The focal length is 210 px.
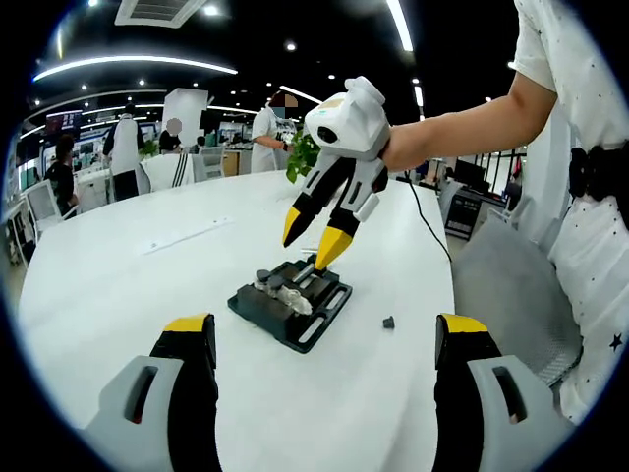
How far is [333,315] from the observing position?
0.899 feet

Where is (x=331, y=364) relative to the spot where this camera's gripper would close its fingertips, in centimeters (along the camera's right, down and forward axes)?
(0.8, 9.8, 8.8)

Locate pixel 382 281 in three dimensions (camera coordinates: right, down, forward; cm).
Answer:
(11.4, 9.9, 37.1)

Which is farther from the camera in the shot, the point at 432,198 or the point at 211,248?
the point at 432,198

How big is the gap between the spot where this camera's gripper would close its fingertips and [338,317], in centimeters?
17.8

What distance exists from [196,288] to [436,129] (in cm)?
41.7

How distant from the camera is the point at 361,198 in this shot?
0.688ft

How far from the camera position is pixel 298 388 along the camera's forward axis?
16.8 centimetres

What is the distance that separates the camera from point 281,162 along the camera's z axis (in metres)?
1.745

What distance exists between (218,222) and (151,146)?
326.0 centimetres

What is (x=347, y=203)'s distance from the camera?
216 millimetres

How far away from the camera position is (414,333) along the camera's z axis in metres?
0.250

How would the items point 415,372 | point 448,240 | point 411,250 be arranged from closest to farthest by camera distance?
1. point 415,372
2. point 411,250
3. point 448,240

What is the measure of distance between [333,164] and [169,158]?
1093mm

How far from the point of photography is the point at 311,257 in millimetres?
346

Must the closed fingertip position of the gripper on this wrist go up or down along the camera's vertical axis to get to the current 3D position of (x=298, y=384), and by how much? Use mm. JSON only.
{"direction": "down", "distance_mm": 106}

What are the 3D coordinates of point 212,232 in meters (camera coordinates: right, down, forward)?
(-0.278, 0.009, 0.478)

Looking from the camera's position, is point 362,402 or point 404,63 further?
point 404,63

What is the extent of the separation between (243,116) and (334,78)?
122.61 inches

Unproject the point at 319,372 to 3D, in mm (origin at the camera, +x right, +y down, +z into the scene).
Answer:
(-2, 159, 192)

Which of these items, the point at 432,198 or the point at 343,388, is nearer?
the point at 343,388

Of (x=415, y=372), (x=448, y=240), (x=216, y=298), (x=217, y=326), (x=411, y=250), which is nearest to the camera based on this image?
(x=415, y=372)

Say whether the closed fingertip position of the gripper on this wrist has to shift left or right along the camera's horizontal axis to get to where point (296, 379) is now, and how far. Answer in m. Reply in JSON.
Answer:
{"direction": "left", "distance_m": 0.031}

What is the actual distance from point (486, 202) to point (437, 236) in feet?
8.374

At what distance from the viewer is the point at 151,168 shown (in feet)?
2.528

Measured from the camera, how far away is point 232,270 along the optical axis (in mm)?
348

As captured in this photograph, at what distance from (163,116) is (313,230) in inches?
241.77
